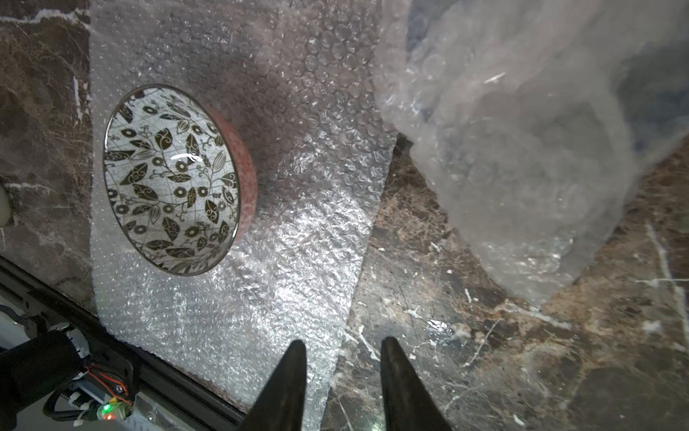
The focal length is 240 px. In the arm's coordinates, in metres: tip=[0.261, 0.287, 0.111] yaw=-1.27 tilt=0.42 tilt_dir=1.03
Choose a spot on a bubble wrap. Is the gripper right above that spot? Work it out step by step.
Bubble wrap: at (271, 61)
Going straight down, the gripper lands at: (380, 263)
Offset right in the picture: about -0.088 m
Offset up in the picture: about 0.144 m
Picture right, in the arm's axes = (cos(yaw), sin(yaw)) = (cos(-1.27), sin(-1.27)) = (0.296, -0.955)
Picture up, in the arm's axes = (-sin(yaw), cos(yaw)) = (0.955, 0.296)
Move = offset right * picture right + offset up * picture up = -0.088 * (0.296, -0.955) + 0.144 * (0.955, 0.296) = (0.111, 0.127) m
Goal = tip + move = (0.261, 0.287) + (0.111, 0.127) = (0.372, 0.414) m
Distance to move = sqrt(0.111^2 + 0.127^2) = 0.169 m
Lined up (within 0.02 m)? 0.169 >= 0.02, so no
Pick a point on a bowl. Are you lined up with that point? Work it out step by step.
Bowl: at (178, 166)
Going straight down, the gripper lands at: (380, 263)
Offset right in the picture: about -0.174 m
Offset up in the picture: about 0.068 m
Picture right, in the arm's axes = (cos(yaw), sin(yaw)) = (cos(-1.27), sin(-1.27)) = (0.296, -0.955)
Picture up, in the arm's axes = (-sin(yaw), cos(yaw)) = (0.955, 0.296)
Move = offset right * picture right + offset up * picture up = -0.174 * (0.296, -0.955) + 0.068 * (0.955, 0.296) = (0.013, 0.186) m
Goal = tip + move = (0.261, 0.287) + (0.013, 0.186) = (0.274, 0.473) m
Distance to move = sqrt(0.013^2 + 0.186^2) = 0.186 m
Lined up (within 0.02 m)? 0.186 >= 0.02, so no
